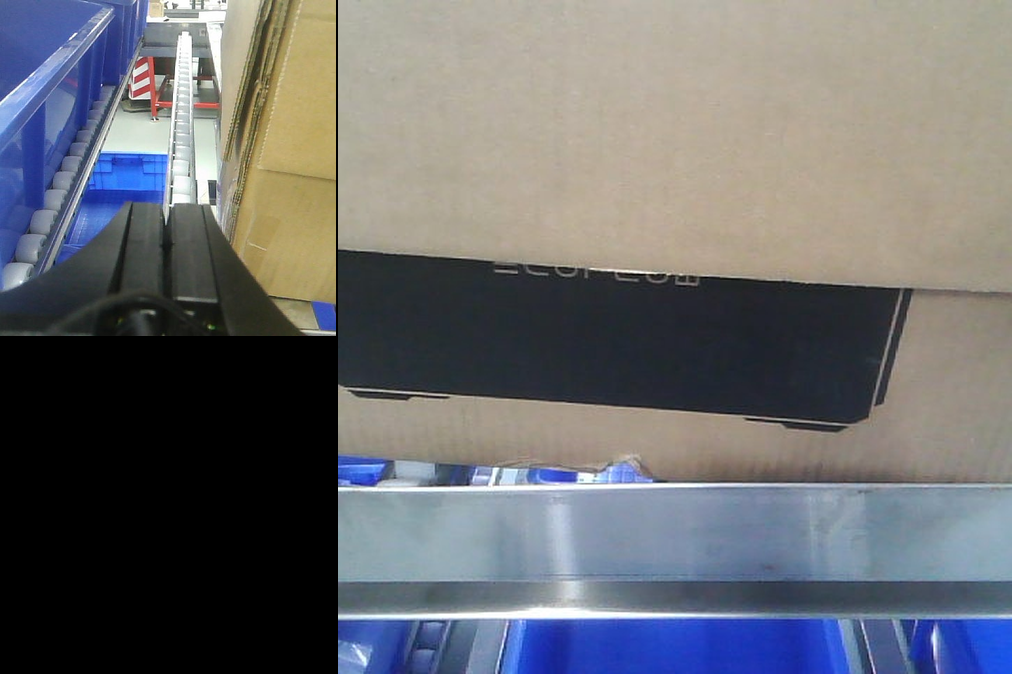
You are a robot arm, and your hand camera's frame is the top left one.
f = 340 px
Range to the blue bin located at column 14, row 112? approx. 22.3 centimeters
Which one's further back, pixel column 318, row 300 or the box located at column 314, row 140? pixel column 318, row 300
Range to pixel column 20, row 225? approx. 34.1 centimeters
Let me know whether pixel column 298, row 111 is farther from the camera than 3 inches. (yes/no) yes
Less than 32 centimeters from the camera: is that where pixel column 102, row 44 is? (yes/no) no
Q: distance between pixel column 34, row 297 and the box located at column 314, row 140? approx. 17.8 centimeters
